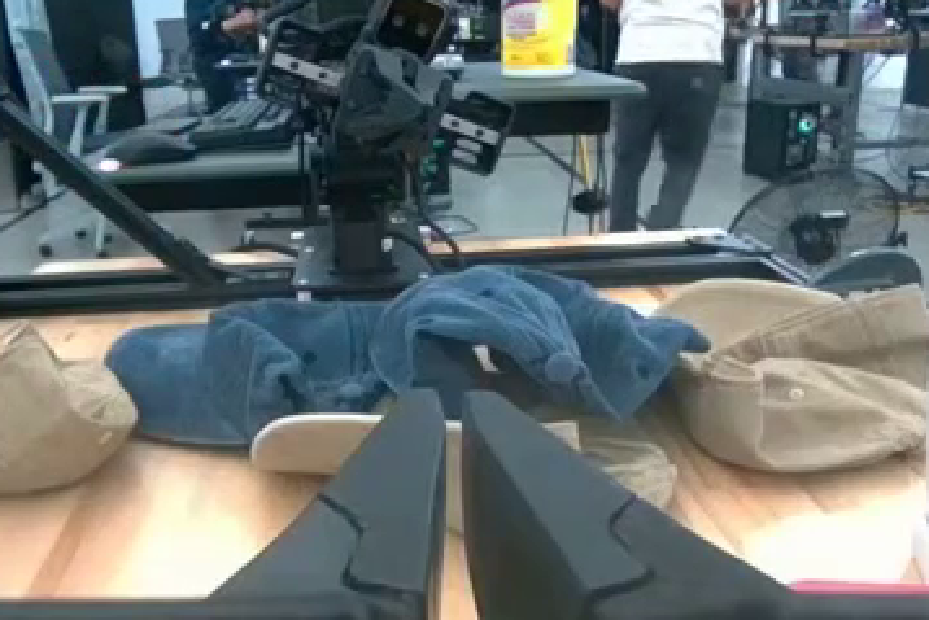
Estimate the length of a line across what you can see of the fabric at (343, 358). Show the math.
Physical size ≈ 35.7 cm
Edges: (119, 375), (696, 333)
Apparent size = √((696 − 119)² + (375 − 333)²) = 579 px
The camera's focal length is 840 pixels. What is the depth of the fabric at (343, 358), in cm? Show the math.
Depth = focal length × physical size / apparent size = 840 × 35.7 / 579 = 51.8 cm
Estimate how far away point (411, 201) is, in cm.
78.2
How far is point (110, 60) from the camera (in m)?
5.07
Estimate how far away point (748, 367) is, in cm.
52.6
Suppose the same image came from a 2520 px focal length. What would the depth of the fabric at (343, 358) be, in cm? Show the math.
Depth = focal length × physical size / apparent size = 2520 × 35.7 / 579 = 155.4 cm
